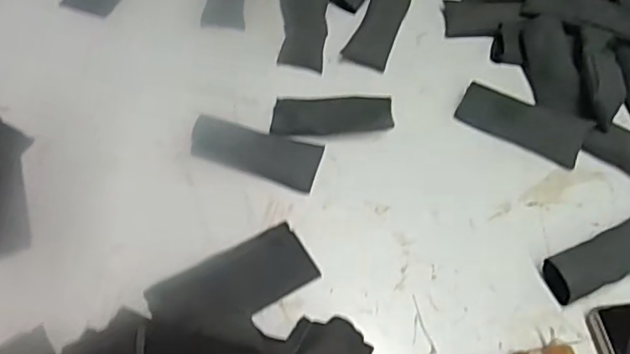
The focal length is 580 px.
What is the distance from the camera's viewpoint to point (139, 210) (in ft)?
1.487

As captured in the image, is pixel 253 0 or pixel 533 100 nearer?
pixel 533 100

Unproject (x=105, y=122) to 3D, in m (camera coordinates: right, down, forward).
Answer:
(-0.183, -0.048, 0.506)

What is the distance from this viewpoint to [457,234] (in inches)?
17.54

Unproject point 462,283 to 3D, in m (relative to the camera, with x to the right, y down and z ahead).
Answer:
(0.107, 0.077, 0.424)

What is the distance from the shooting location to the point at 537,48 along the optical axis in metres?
0.521

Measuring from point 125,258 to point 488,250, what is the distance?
0.270m

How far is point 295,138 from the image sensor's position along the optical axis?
48.8 cm

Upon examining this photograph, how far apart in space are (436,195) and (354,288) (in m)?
0.104

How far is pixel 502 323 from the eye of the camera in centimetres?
40.8

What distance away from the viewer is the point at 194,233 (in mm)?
442

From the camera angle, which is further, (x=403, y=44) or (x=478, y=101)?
(x=403, y=44)

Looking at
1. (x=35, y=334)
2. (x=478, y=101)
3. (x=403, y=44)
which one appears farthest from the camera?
(x=403, y=44)

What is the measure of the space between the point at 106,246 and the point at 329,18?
11.77 inches

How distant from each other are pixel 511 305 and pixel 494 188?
96 millimetres

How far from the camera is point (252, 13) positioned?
576 millimetres

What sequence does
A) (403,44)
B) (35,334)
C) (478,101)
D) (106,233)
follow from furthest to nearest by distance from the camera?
1. (403,44)
2. (478,101)
3. (106,233)
4. (35,334)

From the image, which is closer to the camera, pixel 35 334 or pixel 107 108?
pixel 35 334

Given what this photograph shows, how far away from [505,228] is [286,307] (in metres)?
0.179

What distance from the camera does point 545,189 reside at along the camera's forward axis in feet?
1.531

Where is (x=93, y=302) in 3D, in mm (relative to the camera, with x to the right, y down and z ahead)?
(-155, 88, 409)

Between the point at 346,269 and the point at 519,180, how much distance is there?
0.162 metres

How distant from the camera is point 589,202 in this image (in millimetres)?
462
